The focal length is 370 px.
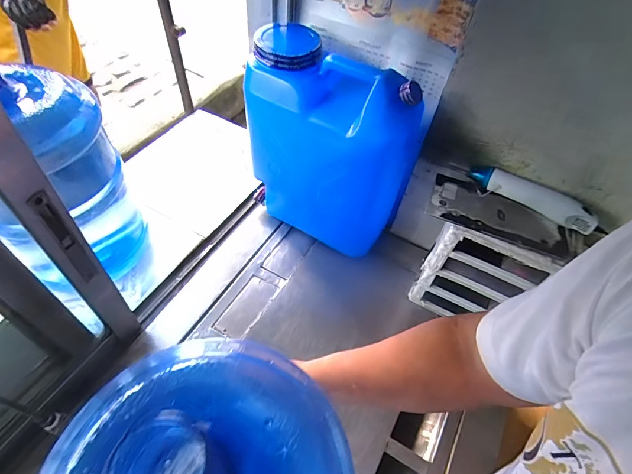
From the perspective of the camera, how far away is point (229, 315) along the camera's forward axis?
2.564ft

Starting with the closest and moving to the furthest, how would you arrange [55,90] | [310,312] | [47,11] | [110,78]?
[55,90] < [310,312] < [47,11] < [110,78]

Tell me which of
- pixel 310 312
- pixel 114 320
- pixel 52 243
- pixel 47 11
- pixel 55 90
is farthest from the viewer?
pixel 47 11

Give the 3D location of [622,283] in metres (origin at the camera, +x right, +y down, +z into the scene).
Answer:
(0.173, 0.027, 0.209)

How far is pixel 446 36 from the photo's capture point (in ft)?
2.043

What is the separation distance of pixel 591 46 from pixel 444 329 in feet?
1.447

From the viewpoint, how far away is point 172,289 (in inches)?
33.12

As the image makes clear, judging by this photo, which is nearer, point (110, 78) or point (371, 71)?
point (371, 71)

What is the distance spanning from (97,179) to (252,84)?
321 millimetres

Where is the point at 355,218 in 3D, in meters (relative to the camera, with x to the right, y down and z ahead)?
(0.087, -0.042, 0.830)

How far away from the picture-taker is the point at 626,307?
0.204 metres

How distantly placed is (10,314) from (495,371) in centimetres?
62.6

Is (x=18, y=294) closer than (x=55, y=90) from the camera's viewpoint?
Yes

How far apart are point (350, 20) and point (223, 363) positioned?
2.136 ft

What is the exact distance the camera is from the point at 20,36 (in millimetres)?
1067

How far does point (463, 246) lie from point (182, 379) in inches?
20.32

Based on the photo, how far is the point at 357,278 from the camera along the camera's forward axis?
0.886 meters

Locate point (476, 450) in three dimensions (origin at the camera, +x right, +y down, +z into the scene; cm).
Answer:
(28.6, 37.9, 66.0)

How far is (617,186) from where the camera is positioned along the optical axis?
624 mm

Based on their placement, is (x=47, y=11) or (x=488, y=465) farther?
(x=47, y=11)

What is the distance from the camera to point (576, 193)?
659 millimetres

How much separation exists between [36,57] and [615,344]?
153.5 centimetres

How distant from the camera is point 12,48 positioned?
1.091 m
